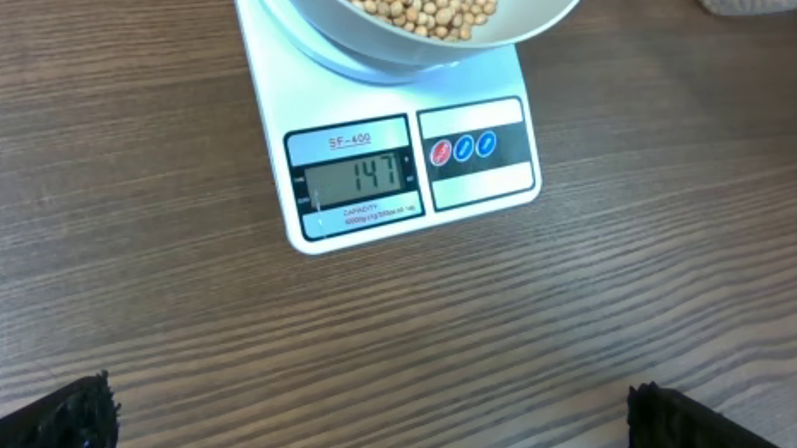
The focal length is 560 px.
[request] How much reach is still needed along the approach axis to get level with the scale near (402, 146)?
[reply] 8.2 inches
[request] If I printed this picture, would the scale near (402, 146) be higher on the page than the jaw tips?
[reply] yes
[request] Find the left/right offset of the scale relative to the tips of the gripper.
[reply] 0.3 inches right
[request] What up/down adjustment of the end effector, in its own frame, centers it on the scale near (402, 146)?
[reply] 1.0 inches down
